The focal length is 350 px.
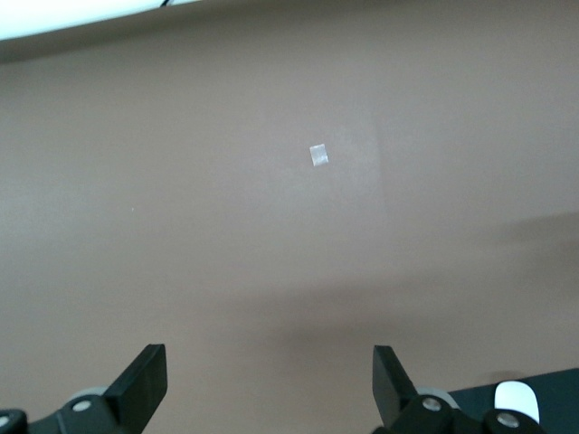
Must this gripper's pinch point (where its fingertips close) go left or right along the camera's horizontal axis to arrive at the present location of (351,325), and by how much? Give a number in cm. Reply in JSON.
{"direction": "right", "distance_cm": 10.3}

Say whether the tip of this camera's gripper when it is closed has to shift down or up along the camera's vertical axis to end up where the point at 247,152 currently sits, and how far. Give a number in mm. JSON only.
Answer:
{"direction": "up", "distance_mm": 172}

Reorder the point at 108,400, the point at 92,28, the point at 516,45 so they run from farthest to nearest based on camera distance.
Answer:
the point at 92,28 > the point at 516,45 > the point at 108,400

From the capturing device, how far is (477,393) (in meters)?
0.528

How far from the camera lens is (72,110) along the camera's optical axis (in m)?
0.594

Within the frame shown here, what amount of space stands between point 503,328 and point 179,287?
51.0cm

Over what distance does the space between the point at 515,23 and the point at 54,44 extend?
0.738 m

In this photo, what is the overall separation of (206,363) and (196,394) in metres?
0.056

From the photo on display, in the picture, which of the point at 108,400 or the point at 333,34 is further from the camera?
the point at 333,34

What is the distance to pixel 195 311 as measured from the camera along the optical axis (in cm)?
57.7

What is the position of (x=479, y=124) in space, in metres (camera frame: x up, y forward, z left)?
(0.145, 0.521, -0.281)

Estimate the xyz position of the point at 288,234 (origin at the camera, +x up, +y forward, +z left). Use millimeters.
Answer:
(-22, 557, 7)

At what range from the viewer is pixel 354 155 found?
1.782 feet

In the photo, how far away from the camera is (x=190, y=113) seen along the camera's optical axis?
571 mm

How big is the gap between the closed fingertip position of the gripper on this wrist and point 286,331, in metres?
0.413

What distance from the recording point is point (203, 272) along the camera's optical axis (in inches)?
22.61

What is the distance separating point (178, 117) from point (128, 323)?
0.357 meters

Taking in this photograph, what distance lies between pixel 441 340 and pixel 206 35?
60.7 cm

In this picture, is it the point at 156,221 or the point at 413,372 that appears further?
the point at 156,221

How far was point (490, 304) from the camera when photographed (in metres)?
0.525

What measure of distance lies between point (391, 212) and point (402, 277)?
0.100m

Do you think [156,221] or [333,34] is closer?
[333,34]

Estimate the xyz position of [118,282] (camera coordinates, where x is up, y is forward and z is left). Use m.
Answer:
(-0.105, 0.592, 0.296)

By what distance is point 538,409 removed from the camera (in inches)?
20.27

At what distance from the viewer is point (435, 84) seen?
52.7 cm

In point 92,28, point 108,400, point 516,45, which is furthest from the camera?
point 92,28

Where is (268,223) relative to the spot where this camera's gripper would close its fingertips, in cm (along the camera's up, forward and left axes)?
(5.8, 39.6, 2.8)
